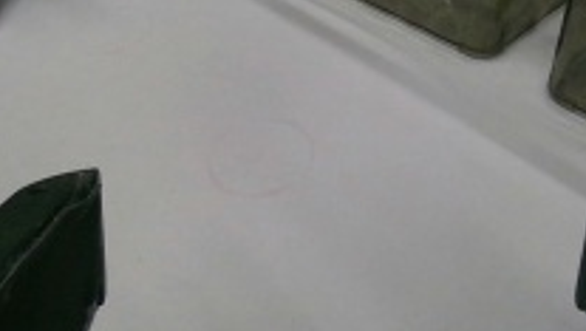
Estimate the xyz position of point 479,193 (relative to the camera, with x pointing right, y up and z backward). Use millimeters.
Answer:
(61, -9, -203)

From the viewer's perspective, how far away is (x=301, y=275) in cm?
18.9

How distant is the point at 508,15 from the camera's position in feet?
0.783

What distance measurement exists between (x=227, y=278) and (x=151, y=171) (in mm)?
58

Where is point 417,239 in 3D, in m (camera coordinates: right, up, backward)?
(0.039, -0.023, -0.194)

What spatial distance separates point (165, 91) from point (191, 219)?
0.236 ft

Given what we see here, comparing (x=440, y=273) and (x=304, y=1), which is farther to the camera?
(x=304, y=1)

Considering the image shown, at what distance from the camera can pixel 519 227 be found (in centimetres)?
19.2

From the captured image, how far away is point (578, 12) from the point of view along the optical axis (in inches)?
7.90

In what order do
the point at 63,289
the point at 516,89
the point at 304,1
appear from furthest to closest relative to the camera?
the point at 304,1, the point at 516,89, the point at 63,289

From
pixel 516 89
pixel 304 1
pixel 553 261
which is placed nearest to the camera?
pixel 553 261

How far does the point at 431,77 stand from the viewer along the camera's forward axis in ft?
0.804

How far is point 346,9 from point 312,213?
119 millimetres

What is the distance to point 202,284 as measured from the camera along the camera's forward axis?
7.53 inches

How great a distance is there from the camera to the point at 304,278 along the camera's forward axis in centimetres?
18.8

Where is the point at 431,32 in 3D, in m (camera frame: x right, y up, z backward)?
(0.058, 0.056, -0.260)

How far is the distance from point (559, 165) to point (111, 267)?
0.151m

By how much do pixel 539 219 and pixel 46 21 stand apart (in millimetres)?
250

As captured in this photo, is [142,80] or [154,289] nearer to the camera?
[154,289]

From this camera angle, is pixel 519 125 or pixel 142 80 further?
pixel 142 80

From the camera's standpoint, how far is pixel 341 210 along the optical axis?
20.5 cm

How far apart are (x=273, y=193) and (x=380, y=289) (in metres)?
0.052

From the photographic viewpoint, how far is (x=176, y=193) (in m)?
0.218
